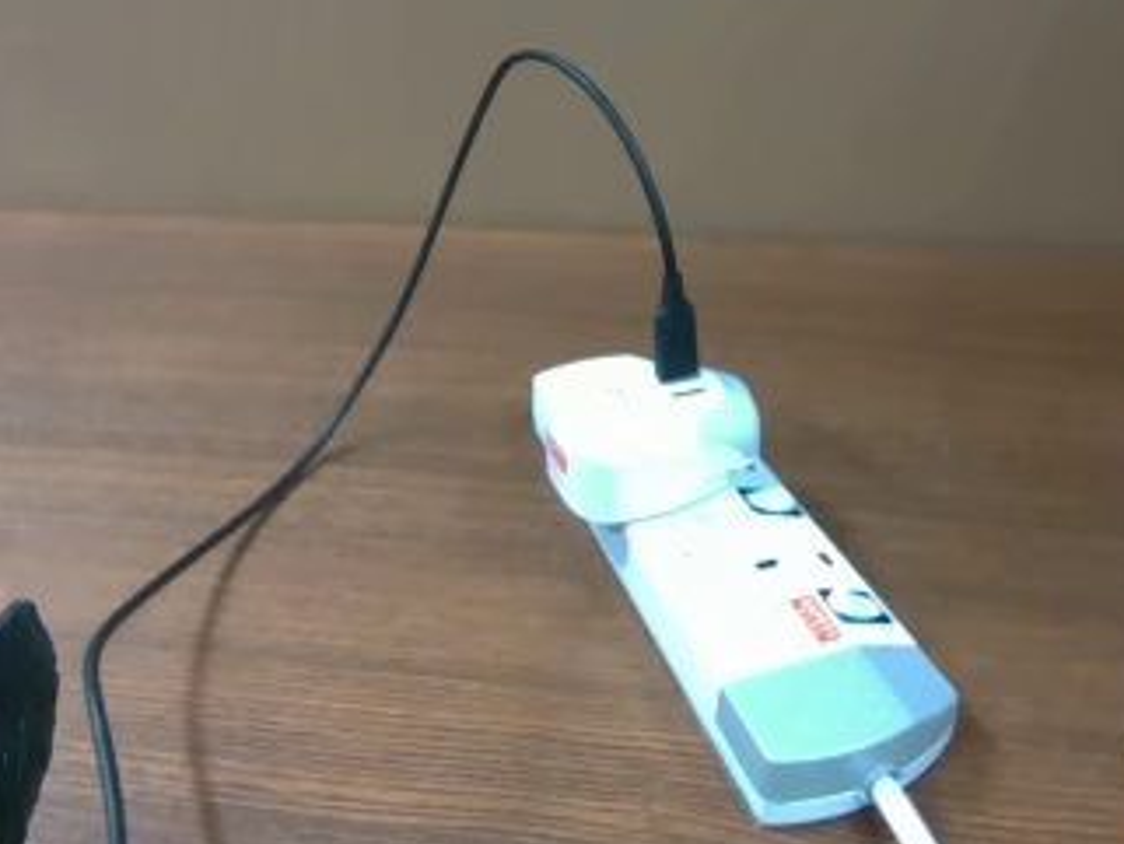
### will need to grip the white adapter, how wide is it
Use centimeters. Round it.
7

### How much length does the white adapter have? Use centimeters. Round it.
16

### distance from camera to the white adapter? Use centimeters. Round it.
31

